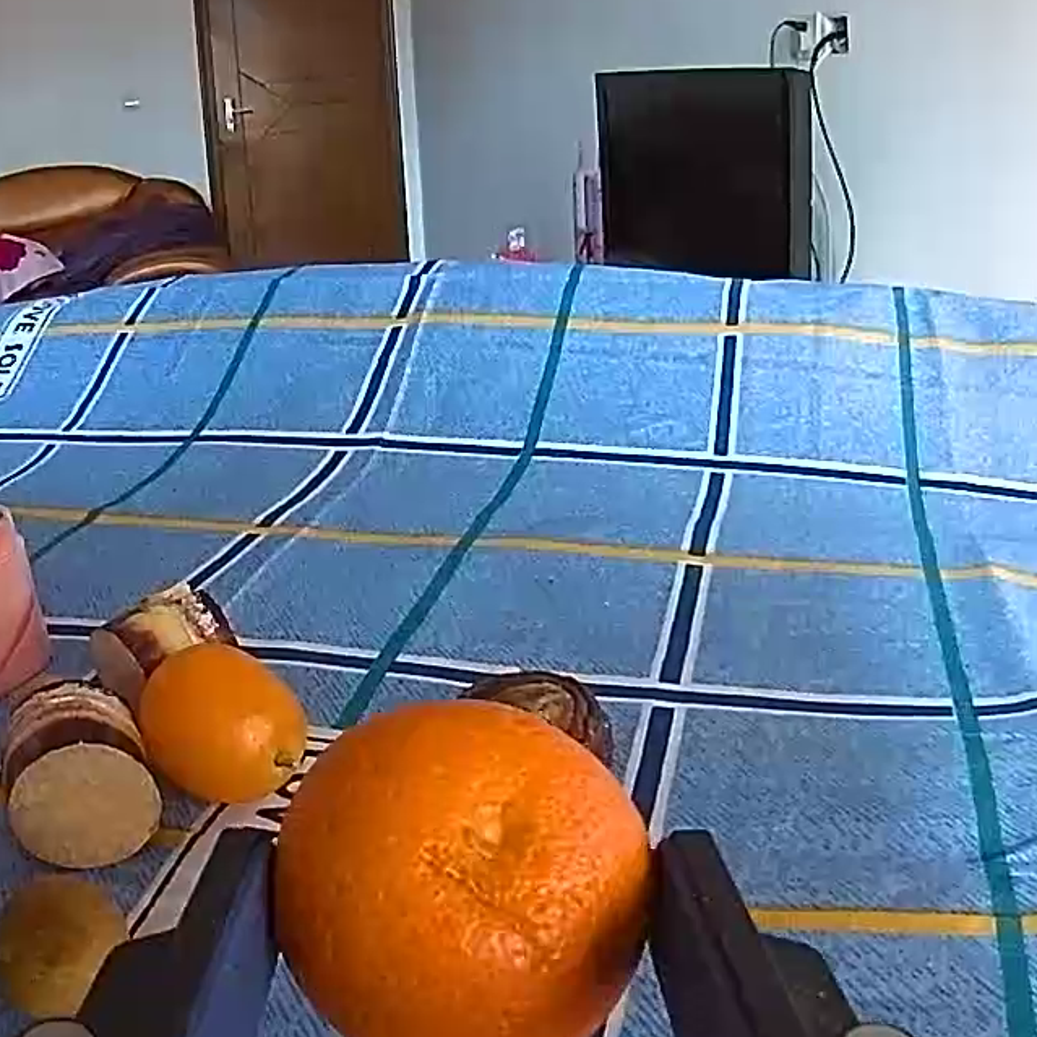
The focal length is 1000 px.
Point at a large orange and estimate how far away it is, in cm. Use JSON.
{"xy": [460, 859], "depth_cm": 10.4}
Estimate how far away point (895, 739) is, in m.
0.23
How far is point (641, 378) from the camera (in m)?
0.42
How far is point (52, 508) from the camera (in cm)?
39.6
